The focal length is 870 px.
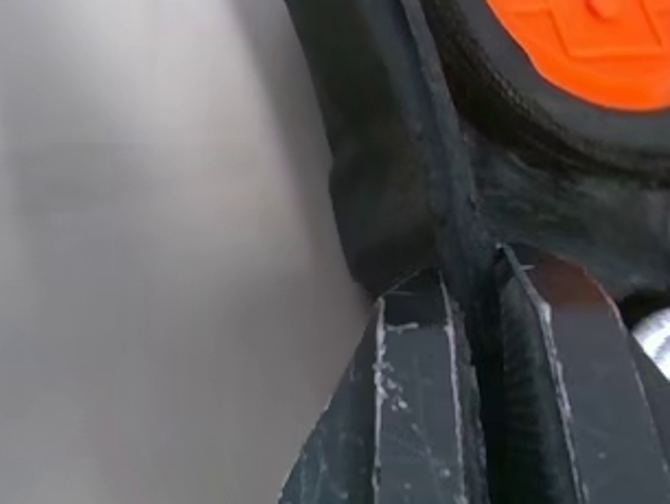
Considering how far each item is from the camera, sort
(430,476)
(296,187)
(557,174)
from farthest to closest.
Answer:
(296,187)
(557,174)
(430,476)

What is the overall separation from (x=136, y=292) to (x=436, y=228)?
1.80 inches

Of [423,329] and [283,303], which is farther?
[283,303]

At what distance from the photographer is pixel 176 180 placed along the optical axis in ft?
0.424

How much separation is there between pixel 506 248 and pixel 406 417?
3.3 centimetres

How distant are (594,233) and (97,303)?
6.7cm

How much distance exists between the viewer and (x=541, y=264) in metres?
0.088

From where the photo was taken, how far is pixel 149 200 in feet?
0.416

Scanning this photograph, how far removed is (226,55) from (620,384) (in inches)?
3.71

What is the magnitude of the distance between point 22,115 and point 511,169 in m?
0.070

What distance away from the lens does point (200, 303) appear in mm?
123

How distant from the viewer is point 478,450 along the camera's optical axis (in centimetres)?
6.5

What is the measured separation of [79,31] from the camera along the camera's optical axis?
0.440 feet

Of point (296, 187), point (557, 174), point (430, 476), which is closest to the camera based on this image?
point (430, 476)

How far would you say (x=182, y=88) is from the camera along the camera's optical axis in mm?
136

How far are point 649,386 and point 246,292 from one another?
0.228ft

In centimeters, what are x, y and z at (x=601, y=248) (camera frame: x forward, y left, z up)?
(11.4, -3.6, 0.0)

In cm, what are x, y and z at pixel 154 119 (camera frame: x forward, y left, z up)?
(13.2, 2.7, 2.0)

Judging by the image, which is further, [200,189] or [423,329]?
[200,189]

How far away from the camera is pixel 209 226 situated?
0.420 feet

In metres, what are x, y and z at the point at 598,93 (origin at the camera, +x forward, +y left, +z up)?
(0.114, -0.036, 0.021)

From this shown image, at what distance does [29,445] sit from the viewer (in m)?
0.108

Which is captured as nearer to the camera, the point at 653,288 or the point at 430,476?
the point at 430,476
